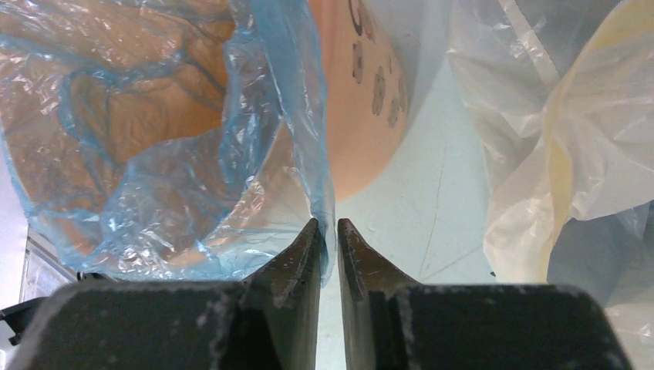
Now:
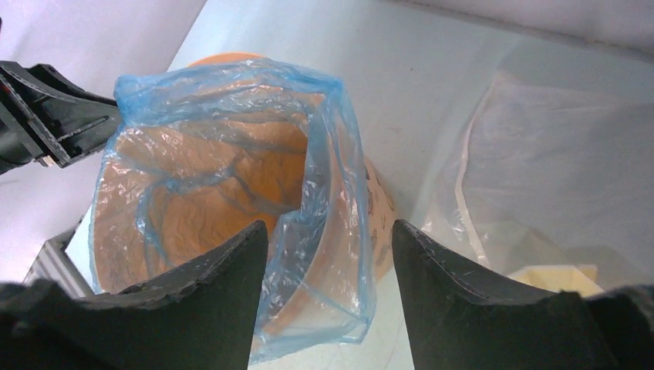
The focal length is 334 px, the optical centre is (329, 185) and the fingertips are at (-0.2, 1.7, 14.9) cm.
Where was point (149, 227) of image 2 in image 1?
[84, 129]
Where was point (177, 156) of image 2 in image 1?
[90, 30]
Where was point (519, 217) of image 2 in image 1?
out of view
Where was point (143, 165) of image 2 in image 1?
[44, 47]
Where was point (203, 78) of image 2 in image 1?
out of view
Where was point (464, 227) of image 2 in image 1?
[508, 22]
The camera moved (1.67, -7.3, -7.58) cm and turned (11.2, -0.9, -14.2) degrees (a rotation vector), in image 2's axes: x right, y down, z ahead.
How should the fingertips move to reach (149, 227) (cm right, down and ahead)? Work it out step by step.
Match in image 1: (84, 129)
Lens distortion: small
Corrected for the turn = (84, 129) rotated by (-11.2, 0.9, 14.2) degrees = (111, 139)
Parallax in y = 139 - 227 = -88 px
Pixels from centre = 139 - 185 = -46 px
Depth = (focal length * move down - pixels from centre * move ahead) / parallax = (334 * (-7.3) - (-46) * (-7.58)) / (-88) = (-2438.2 - 348.68) / (-88) = -2786.88 / (-88) = 31.7 cm
Right of the camera ~ -17.3 cm
Down from the camera ~ 4.0 cm
Offset = (right, down, depth) - fingertips = (-17.3, 4.0, 31.7) - (-0.2, 1.7, 14.9) = (-17.1, 2.3, 16.8) cm
Is that point where the fingertips would close? no
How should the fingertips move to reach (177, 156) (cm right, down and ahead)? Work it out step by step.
Match in image 1: (90, 30)
Lens distortion: small
Corrected for the turn = (90, 30) rotated by (-11.2, 0.9, 14.2) degrees = (150, 57)
Parallax in y = 57 - 156 = -99 px
Pixels from centre = 57 - 185 = -128 px
Depth = (focal length * move down - pixels from centre * move ahead) / parallax = (334 * (-7.3) - (-128) * (-7.58)) / (-99) = (-2438.2 - 970.24) / (-99) = -3408.44 / (-99) = 34.4 cm
Right of the camera ~ -15.8 cm
Down from the camera ~ -2.9 cm
Offset = (right, down, depth) - fingertips = (-15.8, -2.9, 34.4) - (-0.2, 1.7, 14.9) = (-15.6, -4.6, 19.5) cm
Is that point where the fingertips would close? no
